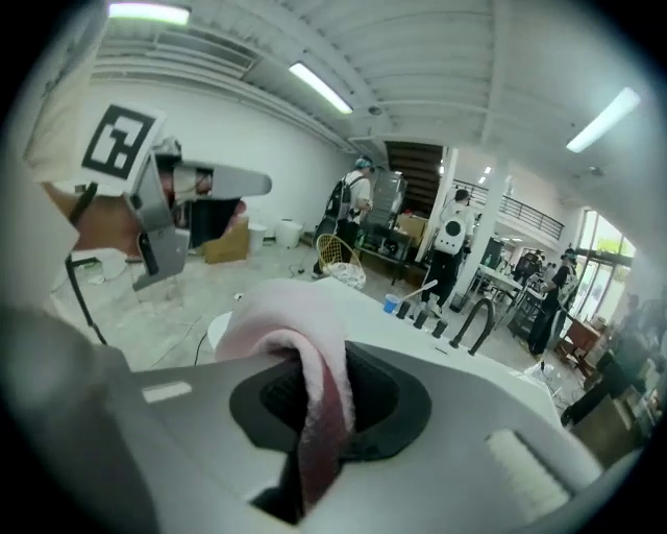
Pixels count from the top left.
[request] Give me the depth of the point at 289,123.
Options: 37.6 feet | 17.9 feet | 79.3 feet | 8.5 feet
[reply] 8.5 feet
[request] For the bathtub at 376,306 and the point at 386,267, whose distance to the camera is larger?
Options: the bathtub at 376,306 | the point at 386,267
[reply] the point at 386,267
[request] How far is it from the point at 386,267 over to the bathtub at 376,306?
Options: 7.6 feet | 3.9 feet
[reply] 7.6 feet
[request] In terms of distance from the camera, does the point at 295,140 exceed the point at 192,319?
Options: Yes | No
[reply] Yes
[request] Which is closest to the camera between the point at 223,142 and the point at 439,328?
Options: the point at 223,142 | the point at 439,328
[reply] the point at 439,328
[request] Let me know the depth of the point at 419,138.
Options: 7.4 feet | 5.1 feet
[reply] 7.4 feet
